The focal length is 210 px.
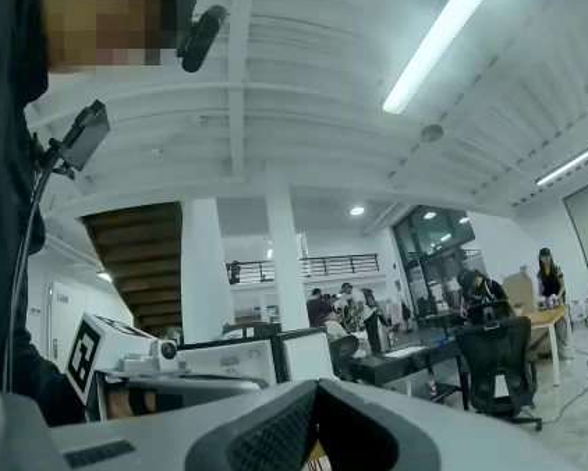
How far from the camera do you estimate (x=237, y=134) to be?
67.91 inches

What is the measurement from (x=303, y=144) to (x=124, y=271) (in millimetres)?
2845

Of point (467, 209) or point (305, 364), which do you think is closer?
point (305, 364)

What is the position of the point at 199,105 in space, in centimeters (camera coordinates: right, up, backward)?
(-76.0, 106.8, -159.2)

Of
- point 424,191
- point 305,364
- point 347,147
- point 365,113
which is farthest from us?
point 424,191

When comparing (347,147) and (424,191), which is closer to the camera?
(347,147)

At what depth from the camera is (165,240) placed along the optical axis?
264.4 cm

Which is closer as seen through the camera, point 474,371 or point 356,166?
point 474,371

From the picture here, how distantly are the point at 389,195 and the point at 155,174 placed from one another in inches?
106.45

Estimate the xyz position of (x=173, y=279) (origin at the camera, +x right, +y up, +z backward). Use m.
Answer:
(-1.780, -0.580, -2.880)

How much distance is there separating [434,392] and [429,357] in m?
0.419

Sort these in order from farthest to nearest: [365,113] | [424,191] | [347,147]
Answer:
[424,191]
[347,147]
[365,113]

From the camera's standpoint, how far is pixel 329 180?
2383 mm

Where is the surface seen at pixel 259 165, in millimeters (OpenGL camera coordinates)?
(-369, 761, -2301)

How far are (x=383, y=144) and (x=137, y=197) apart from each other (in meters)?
2.631

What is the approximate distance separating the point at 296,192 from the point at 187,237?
1231 millimetres

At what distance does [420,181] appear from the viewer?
273.4 centimetres

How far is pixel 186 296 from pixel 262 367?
1.214 metres

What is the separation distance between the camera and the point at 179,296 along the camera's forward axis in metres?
2.992

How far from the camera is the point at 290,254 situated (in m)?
1.893

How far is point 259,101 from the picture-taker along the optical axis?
5.449 ft

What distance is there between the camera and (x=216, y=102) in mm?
1607

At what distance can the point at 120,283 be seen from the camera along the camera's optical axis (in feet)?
8.744
